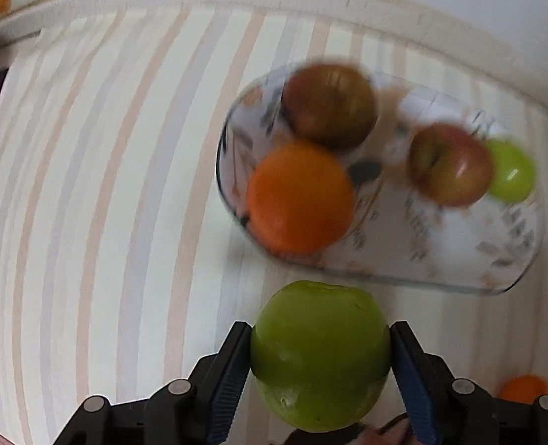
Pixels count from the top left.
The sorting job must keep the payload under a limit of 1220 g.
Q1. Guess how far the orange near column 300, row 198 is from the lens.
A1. Approximately 158 mm.

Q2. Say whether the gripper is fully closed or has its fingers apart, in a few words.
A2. Fingers apart, partly open

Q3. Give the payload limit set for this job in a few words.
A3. 1220 g

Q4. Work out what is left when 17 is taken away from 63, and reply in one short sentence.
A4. Taking 17 away from 63 leaves 46.

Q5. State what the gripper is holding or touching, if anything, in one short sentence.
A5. The gripper is holding a round green fruit that looks like an apple.

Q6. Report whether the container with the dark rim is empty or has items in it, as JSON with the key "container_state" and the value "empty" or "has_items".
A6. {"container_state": "has_items"}

